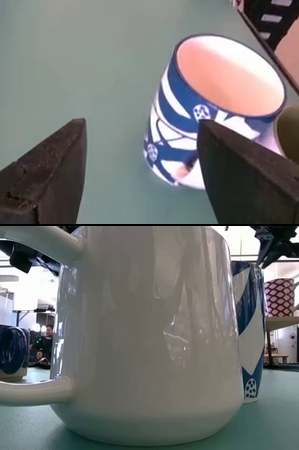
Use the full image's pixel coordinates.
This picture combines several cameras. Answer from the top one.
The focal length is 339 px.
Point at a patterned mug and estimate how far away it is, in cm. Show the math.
Pixel: (214, 106)
Edges: (156, 95), (272, 136)
Span in the image = sqrt((272 - 156)^2 + (136 - 95)^2) = 123 px
Actual span ≈ 8.4 cm
Depth = focal length * actual span / span in the image = 339 * 8.4 / 123 = 23.2 cm
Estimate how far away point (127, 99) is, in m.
0.342
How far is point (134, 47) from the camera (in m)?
0.407
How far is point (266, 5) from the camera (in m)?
0.684
